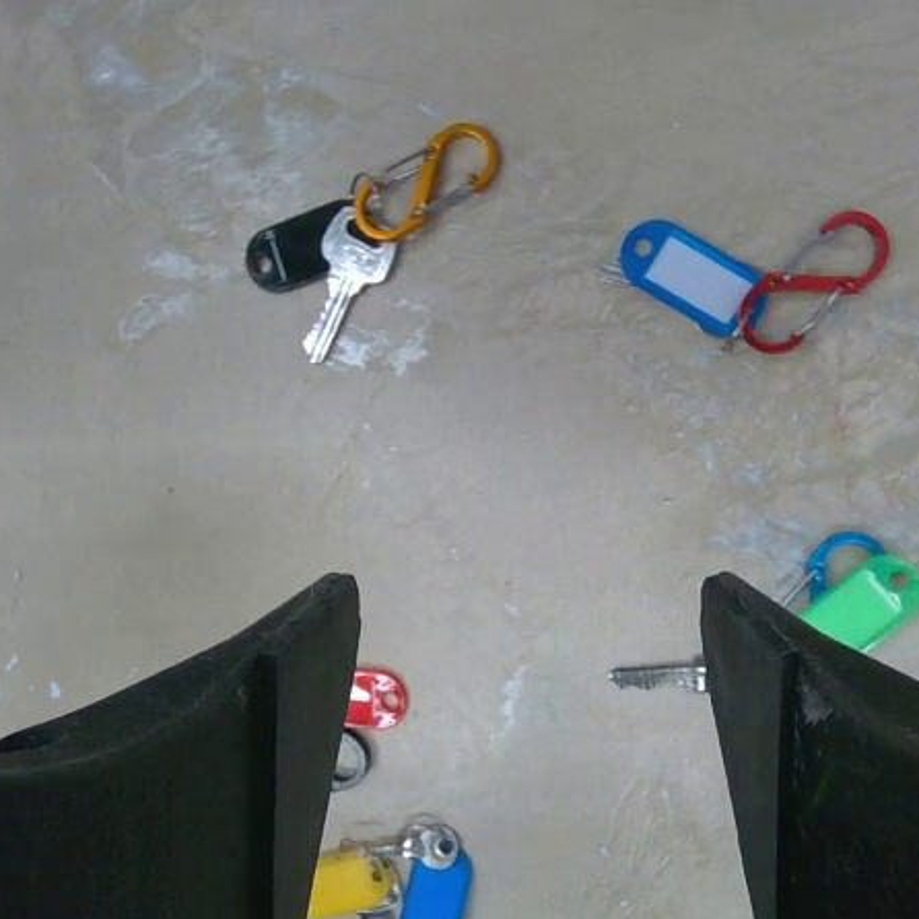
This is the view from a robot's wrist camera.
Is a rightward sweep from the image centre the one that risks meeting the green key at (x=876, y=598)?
yes

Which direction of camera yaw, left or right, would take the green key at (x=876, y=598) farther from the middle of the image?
left

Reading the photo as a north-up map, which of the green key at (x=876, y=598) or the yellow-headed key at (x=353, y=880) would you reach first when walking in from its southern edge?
the yellow-headed key

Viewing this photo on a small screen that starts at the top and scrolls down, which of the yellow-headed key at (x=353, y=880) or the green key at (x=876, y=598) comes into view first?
the green key

